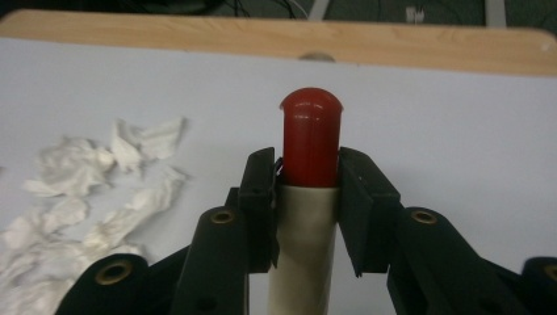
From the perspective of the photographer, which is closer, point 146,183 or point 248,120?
point 146,183

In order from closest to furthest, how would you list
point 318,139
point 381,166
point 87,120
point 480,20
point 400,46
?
point 318,139 < point 381,166 < point 87,120 < point 400,46 < point 480,20

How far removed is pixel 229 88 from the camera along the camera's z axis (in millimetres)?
298

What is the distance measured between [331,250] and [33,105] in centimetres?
38.8

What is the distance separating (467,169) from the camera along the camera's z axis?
0.714 feet

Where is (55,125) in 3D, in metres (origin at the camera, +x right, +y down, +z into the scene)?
(-0.239, -0.034, 0.304)

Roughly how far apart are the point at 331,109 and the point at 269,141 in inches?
6.80

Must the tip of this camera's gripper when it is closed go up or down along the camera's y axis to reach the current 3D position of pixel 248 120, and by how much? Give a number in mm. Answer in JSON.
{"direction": "up", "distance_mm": 42}

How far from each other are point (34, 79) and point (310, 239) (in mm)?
425

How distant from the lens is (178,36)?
395 mm

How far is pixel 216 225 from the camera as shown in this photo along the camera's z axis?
0.07 metres

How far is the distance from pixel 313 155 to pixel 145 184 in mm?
207

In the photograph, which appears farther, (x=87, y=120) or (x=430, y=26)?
(x=430, y=26)

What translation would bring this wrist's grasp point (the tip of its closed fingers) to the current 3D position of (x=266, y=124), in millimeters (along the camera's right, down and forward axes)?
(-20, -38, 155)

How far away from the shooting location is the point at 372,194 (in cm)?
7.4

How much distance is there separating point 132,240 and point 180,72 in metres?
0.19

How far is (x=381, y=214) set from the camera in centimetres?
7.4

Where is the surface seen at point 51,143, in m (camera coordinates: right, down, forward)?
(-0.233, -0.014, 0.292)

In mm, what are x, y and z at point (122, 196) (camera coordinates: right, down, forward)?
(-134, 34, 246)

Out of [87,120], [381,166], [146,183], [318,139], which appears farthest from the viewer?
[87,120]

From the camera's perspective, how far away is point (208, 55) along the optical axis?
0.33 m

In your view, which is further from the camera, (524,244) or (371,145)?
(371,145)

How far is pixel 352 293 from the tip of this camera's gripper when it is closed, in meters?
0.12

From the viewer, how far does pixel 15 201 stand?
0.26 metres

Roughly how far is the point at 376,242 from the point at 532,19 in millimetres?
1634

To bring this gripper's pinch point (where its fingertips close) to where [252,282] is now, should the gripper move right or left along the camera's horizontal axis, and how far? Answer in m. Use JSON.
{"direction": "left", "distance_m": 0.026}

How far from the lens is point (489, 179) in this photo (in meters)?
0.21
